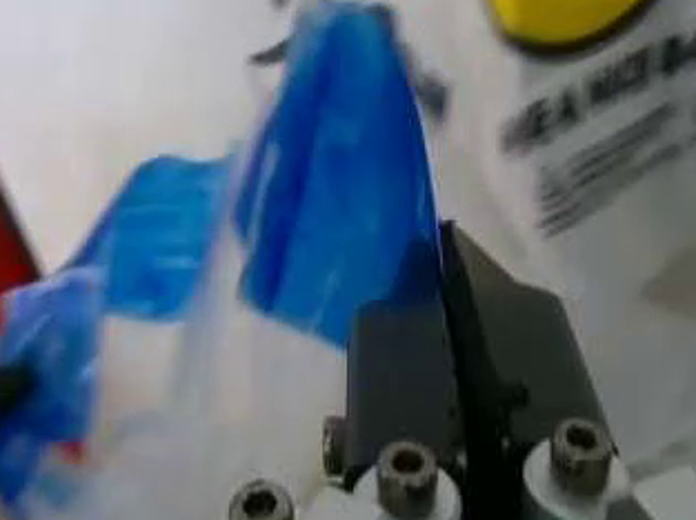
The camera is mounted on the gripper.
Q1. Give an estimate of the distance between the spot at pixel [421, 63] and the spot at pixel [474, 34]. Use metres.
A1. They're about 0.064 metres apart.

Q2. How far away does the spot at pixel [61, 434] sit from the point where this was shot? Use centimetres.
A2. It's about 30.1 centimetres away.

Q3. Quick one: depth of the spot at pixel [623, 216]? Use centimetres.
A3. Looks like 46.7 centimetres.

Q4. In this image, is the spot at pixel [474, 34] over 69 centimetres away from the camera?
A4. no

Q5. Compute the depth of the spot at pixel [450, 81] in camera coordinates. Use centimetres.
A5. 54.4 centimetres, roughly.

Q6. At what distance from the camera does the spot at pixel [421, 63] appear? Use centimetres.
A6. The spot at pixel [421, 63] sits about 56.2 centimetres away.

